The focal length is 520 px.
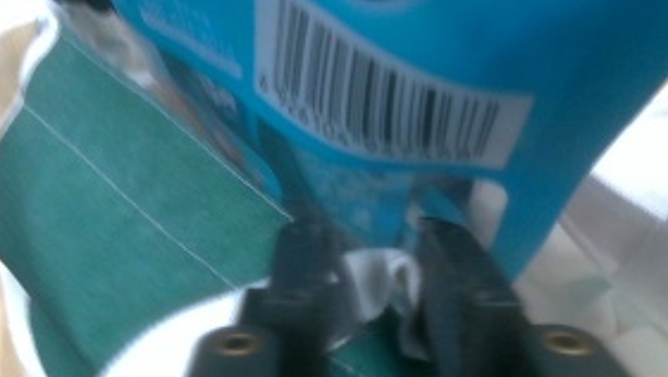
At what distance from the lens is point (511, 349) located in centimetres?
7.4

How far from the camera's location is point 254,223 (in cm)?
18.0

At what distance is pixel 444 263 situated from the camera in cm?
8.9

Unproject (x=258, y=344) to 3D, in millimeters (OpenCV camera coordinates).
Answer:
(-10, 21, 70)

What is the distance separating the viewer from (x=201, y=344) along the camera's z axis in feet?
0.228

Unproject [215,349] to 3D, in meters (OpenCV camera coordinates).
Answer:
(-0.016, 0.022, 0.068)

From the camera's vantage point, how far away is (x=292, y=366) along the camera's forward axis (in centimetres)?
7.7

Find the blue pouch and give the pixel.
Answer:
[485,34]

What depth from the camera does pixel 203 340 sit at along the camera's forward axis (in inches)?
2.77

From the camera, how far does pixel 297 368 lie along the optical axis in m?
0.077

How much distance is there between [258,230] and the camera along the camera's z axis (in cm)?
17.9

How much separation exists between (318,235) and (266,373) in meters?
0.048
